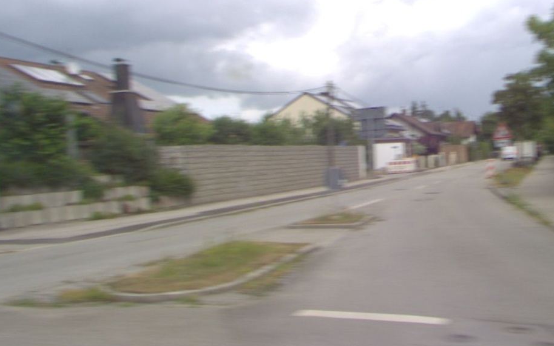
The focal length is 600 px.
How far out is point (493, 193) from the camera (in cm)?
2281

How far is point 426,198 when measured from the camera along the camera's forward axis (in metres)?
21.9

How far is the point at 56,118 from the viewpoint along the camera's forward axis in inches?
749

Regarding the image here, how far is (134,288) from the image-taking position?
784 centimetres

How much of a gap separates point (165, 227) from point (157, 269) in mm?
7419

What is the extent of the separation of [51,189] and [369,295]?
535 inches

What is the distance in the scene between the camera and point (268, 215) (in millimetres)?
18490

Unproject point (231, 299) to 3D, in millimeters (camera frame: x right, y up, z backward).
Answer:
(-512, -1446, -7231)

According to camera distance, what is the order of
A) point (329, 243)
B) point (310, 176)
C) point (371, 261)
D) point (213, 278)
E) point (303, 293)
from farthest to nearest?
point (310, 176) → point (329, 243) → point (371, 261) → point (213, 278) → point (303, 293)

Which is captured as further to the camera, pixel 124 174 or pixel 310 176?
pixel 310 176

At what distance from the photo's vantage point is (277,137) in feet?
98.9

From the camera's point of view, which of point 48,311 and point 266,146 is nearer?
point 48,311

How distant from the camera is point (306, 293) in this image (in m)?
7.19

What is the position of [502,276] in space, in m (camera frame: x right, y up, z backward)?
(2.93, -1.30, -7.37)

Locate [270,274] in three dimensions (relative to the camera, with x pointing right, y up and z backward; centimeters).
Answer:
(-6, -137, -851)

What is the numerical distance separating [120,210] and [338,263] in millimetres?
11717

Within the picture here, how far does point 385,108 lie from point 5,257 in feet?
106

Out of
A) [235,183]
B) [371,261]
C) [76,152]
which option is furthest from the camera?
[235,183]

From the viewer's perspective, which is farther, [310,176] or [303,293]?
[310,176]

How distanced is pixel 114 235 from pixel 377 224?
6.25 metres

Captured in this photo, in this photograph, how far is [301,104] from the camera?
207 feet

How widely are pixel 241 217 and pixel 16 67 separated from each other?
78.6 ft

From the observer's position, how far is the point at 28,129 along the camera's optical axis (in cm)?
1813
